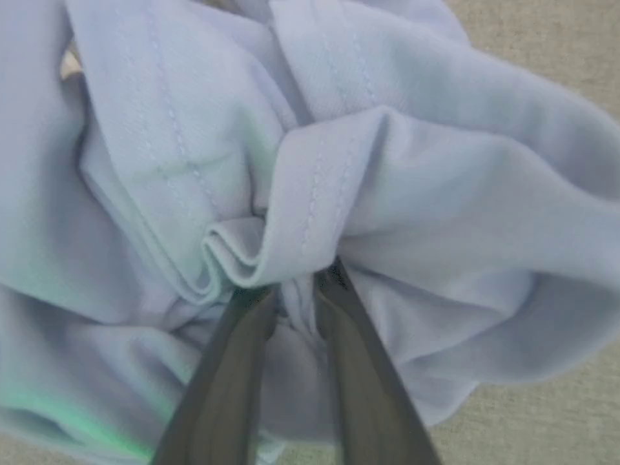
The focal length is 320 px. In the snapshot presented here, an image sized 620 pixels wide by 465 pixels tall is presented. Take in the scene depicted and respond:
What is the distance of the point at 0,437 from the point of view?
0.435 ft

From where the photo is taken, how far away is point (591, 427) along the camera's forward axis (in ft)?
0.349

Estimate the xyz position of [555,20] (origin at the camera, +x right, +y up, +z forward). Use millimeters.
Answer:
(90, 78, 115)

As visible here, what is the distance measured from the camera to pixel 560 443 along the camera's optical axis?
0.106m

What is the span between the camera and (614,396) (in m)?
0.107

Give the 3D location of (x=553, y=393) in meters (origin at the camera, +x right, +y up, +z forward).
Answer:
(0.077, -0.051, 0.104)

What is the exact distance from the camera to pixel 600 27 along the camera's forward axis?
0.114 m

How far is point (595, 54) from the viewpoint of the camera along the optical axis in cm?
11.3

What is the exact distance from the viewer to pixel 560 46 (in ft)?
0.374

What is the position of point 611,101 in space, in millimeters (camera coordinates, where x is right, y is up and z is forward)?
(105, 46, 111)

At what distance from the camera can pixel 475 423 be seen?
105 mm

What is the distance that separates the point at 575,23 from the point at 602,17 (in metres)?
0.010

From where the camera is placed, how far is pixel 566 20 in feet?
0.376
